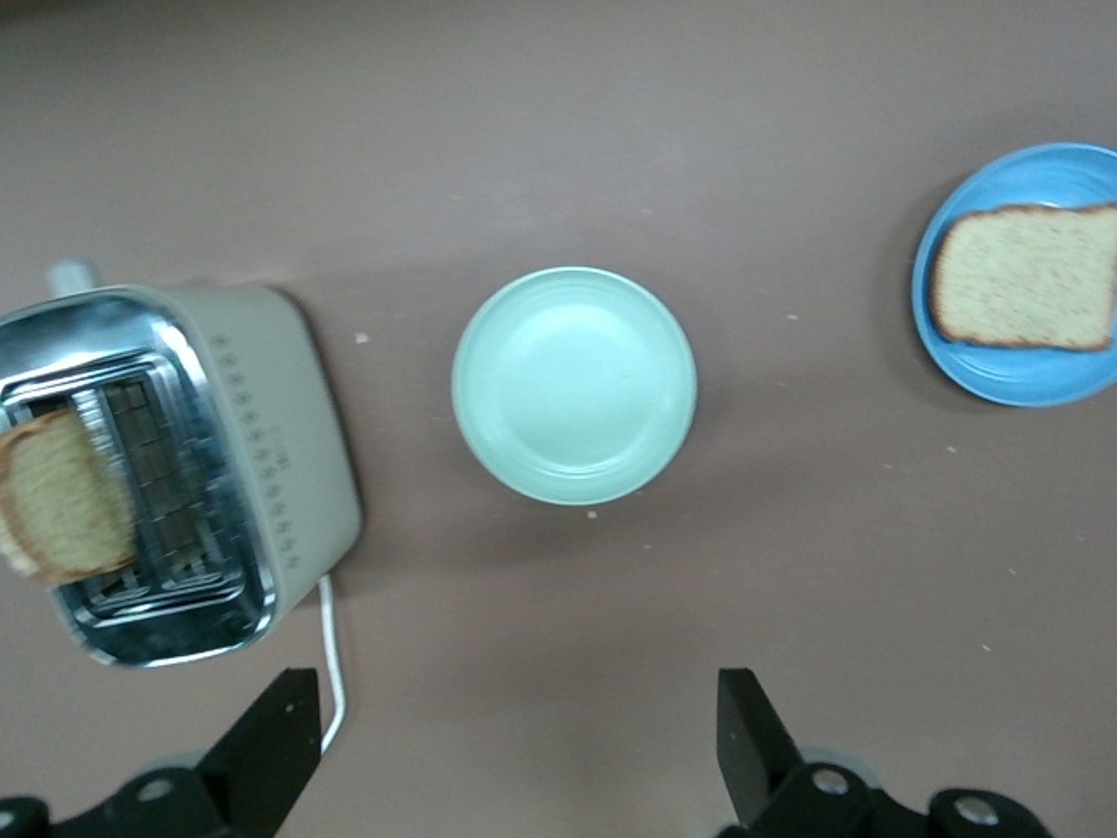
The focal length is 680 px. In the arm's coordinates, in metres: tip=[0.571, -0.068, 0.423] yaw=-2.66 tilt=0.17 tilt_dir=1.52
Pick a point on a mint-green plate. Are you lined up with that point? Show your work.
Mint-green plate: pixel (576, 379)
Where the gripper would land: (594, 383)
Gap right in the picture ≈ -0.015 m
Gap up in the picture ≈ 0.003 m
Picture right, in the arm's axes = (cos(yaw), sin(yaw)) = (cos(-2.66), sin(-2.66)) = (-0.886, -0.463)
Picture up, in the arm's axes = (-sin(yaw), cos(yaw)) = (0.463, -0.886)
Move = gap right × picture right + gap up × picture up = -0.015 × (-0.886, -0.463) + 0.003 × (0.463, -0.886) = (0.015, 0.004) m
New position = tip + move = (0.571, -0.068) + (0.015, 0.004) = (0.586, -0.064) m
Length of the move = √(0.015² + 0.004²) = 0.016 m
Lined up (within 0.02 m)? 0.016 < 0.02, so yes
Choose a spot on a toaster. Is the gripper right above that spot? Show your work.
Toaster: pixel (196, 383)
Where the gripper would land: (594, 383)
Gap right in the picture ≈ -0.240 m
Gap up in the picture ≈ 0.032 m
Picture right, in the arm's axes = (cos(yaw), sin(yaw)) = (cos(-2.66), sin(-2.66)) = (-0.886, -0.463)
Picture up, in the arm's axes = (-sin(yaw), cos(yaw)) = (0.463, -0.886)
Move = gap right × picture right + gap up × picture up = -0.240 × (-0.886, -0.463) + 0.032 × (0.463, -0.886) = (0.227, 0.083) m
New position = tip + move = (0.571, -0.068) + (0.227, 0.083) = (0.798, 0.015) m
Length of the move = √(0.227² + 0.083²) = 0.242 m
Lined up (within 0.02 m)? 0.242 ≥ 0.02, so no
